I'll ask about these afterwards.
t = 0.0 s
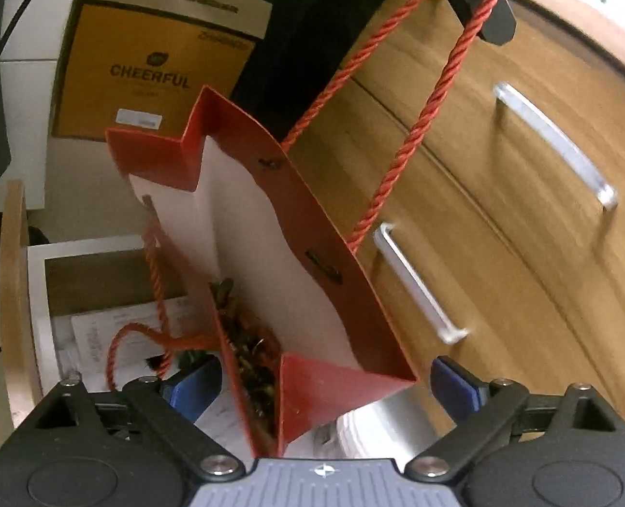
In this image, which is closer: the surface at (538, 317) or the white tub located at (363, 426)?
surface at (538, 317)

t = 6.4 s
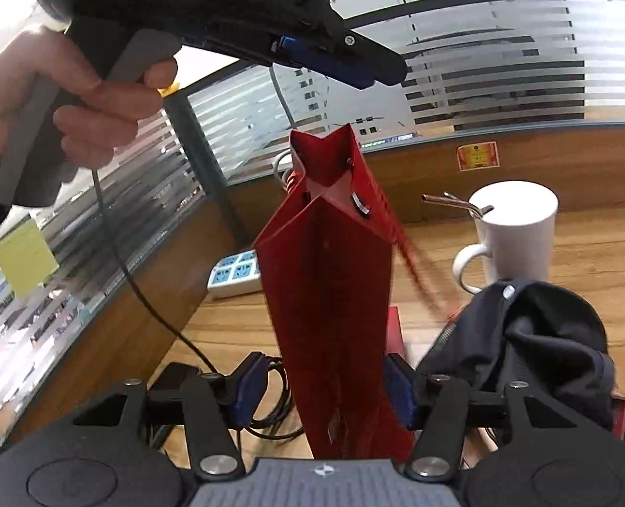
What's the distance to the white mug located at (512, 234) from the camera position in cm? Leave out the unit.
29.5

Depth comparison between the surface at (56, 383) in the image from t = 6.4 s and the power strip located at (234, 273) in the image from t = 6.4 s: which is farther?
power strip located at (234, 273) in the image from t = 6.4 s

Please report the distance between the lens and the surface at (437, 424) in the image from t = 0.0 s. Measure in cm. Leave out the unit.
26.1

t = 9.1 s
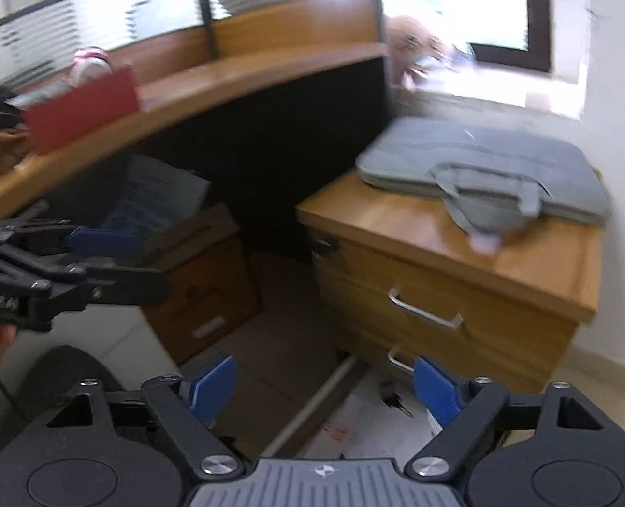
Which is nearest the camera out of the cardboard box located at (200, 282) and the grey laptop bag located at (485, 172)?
grey laptop bag

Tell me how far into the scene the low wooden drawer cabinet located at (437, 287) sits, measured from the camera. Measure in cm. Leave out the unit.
45.1

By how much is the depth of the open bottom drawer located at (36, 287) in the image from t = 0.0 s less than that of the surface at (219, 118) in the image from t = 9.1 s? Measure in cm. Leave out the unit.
95.3

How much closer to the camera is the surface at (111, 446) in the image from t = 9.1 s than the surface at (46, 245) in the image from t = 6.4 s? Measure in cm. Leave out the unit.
32.3

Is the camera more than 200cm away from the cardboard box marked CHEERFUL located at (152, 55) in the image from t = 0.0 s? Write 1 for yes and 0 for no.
0

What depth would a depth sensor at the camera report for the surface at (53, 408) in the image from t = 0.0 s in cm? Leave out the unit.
6.9

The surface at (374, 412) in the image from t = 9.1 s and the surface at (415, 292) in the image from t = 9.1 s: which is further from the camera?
surface at (374, 412) in the image from t = 9.1 s

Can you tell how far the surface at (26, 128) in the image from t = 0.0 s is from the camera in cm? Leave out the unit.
38.3

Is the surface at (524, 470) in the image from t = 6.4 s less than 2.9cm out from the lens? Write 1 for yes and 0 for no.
0

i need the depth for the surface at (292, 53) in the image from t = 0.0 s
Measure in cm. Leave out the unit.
105.8

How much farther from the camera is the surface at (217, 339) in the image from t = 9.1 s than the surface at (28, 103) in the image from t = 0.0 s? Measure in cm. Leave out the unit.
81.2

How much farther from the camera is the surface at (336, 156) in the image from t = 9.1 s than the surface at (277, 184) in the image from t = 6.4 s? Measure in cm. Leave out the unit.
33.1

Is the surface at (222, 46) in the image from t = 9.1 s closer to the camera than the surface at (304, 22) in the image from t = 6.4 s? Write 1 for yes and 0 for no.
0

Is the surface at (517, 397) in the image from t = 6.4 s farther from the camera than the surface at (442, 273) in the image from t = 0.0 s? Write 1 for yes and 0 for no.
0

